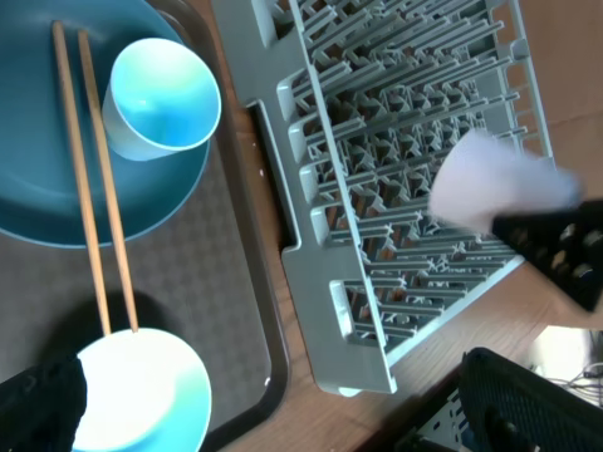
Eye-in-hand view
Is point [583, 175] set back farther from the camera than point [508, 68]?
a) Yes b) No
a
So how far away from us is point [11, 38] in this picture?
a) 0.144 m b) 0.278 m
b
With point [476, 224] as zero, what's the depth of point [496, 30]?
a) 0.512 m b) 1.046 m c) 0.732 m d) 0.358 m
d
